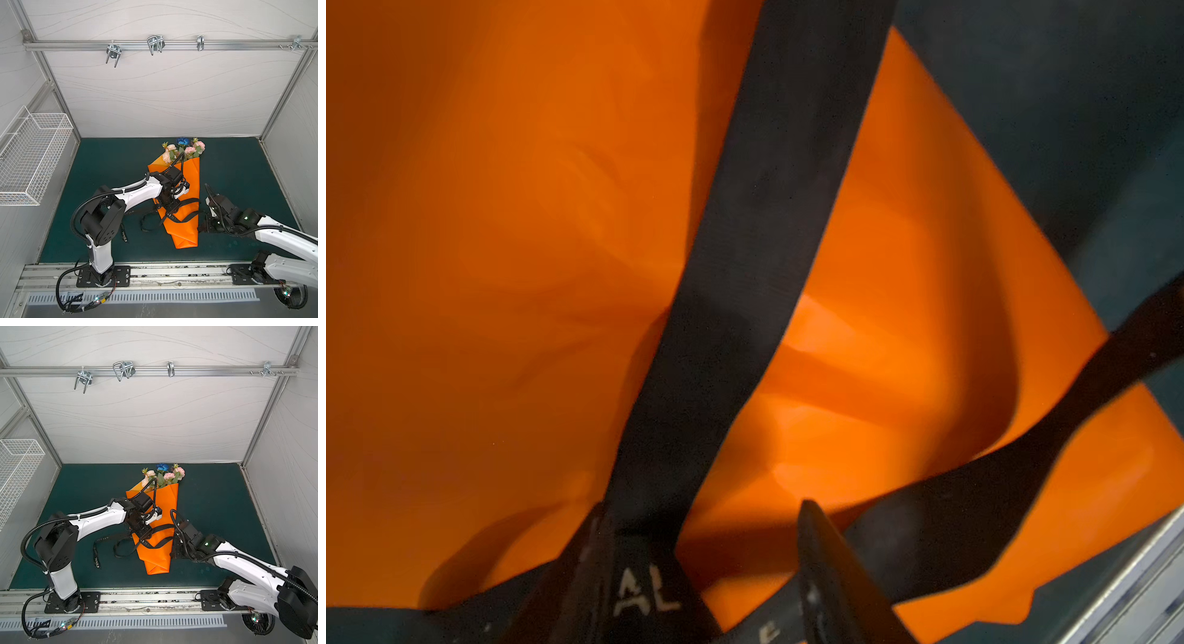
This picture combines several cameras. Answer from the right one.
From the camera's viewpoint, is the spot at pixel (x=664, y=30) closer in than the spot at pixel (x=1106, y=101)? Answer: Yes.
For this image, determine the depth of the spot at pixel (x=899, y=217). Report lengths in centimeters. No need to be exact. Say it as you would aloud. Answer: Eleven centimetres.
The spot at pixel (x=569, y=52) further away than the spot at pixel (x=770, y=360)? Answer: No.
Work out whether the spot at pixel (x=562, y=594) or the spot at pixel (x=880, y=71) is the more distant one. Answer: The spot at pixel (x=880, y=71).
